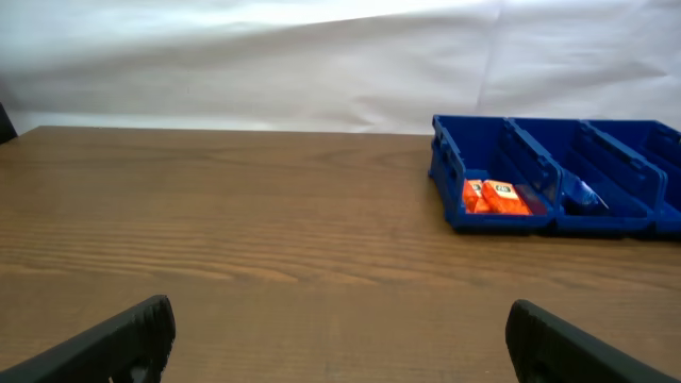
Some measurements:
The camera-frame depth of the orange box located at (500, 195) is 381 mm.
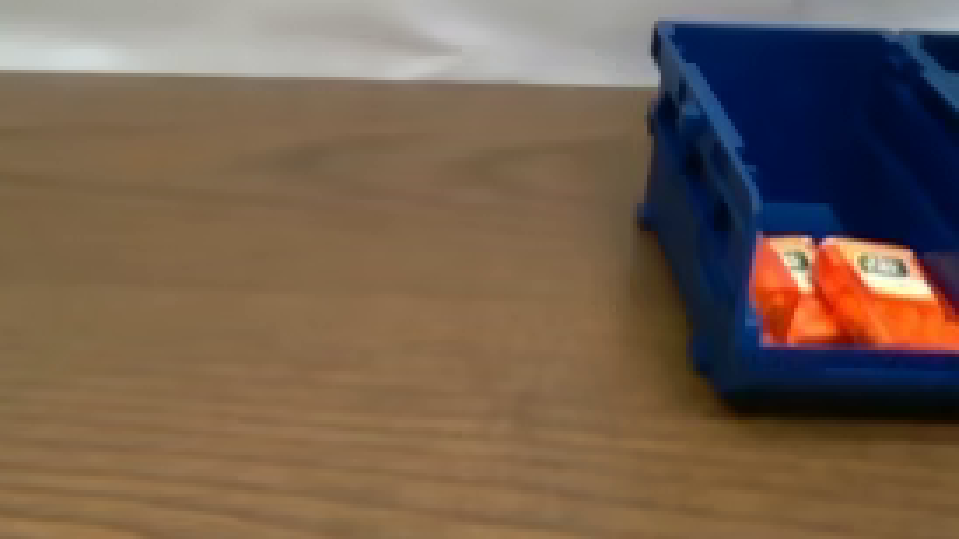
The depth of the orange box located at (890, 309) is 376 mm.
